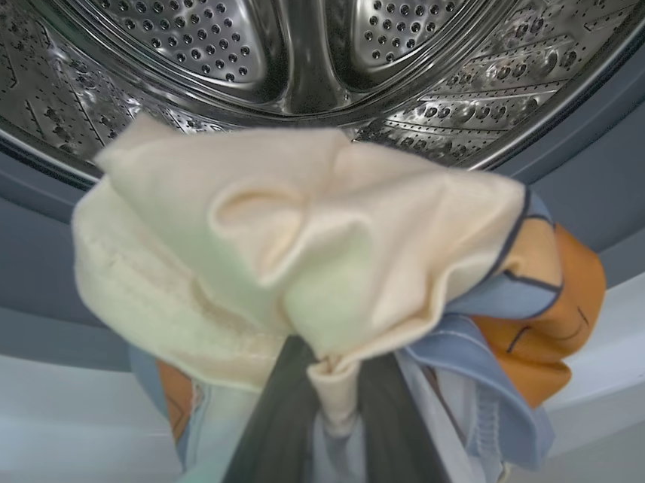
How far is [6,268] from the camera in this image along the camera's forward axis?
13.2 cm

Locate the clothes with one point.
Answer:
(288, 259)

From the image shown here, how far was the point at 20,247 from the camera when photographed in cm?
13.9

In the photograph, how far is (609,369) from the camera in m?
0.155

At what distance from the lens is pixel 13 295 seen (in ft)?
0.428

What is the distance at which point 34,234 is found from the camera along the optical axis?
0.483ft

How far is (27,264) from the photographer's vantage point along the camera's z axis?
0.139 meters

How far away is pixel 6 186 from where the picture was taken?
148 mm
